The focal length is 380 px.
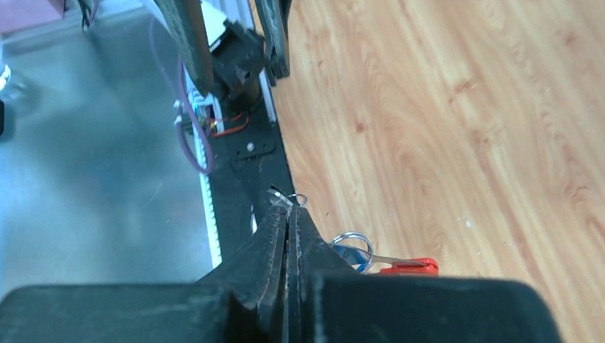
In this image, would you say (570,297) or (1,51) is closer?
(570,297)

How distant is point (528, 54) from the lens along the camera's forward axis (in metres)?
0.59

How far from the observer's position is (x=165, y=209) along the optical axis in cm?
54.6

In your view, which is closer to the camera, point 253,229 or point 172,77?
point 253,229

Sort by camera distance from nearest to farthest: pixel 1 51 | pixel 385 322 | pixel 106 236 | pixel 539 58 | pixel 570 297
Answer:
pixel 385 322 → pixel 570 297 → pixel 106 236 → pixel 539 58 → pixel 1 51

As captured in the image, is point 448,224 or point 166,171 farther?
point 166,171

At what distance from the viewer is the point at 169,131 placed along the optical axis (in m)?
0.59

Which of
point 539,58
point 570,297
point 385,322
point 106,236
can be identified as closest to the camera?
point 385,322

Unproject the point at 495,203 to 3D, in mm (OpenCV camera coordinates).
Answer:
(256, 42, 513)

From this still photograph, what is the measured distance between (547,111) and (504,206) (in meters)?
0.16

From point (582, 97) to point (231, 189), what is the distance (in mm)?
521

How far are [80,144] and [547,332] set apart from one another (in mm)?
683

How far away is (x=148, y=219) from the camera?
54.3cm

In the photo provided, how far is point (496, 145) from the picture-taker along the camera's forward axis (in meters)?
0.54

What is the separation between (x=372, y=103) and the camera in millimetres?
580

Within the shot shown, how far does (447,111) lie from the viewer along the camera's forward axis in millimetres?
565

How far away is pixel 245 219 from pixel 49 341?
50.4 cm

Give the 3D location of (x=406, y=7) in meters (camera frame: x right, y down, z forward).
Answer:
(0.172, -0.272, 0.636)

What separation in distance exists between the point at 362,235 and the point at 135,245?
0.32 m

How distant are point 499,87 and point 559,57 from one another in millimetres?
105

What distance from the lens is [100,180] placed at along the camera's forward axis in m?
0.57

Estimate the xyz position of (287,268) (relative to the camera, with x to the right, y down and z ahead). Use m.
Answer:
(-0.004, 0.023, 0.090)

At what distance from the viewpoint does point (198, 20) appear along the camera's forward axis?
0.14m
